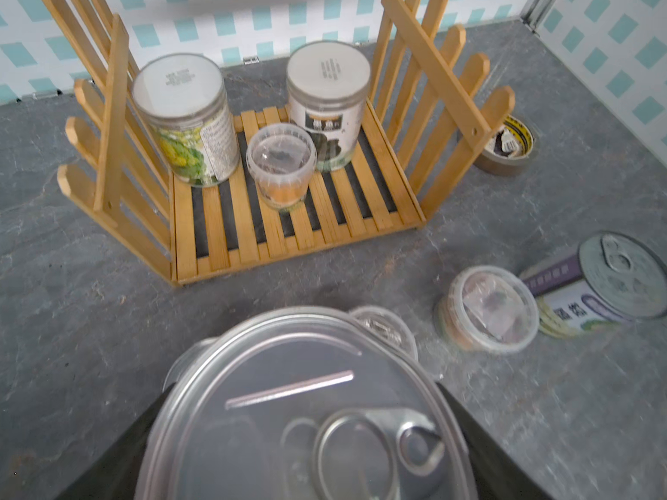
Is the white-lidded jar at column 181, row 99 small enough across to fit a 10 cm opening? yes
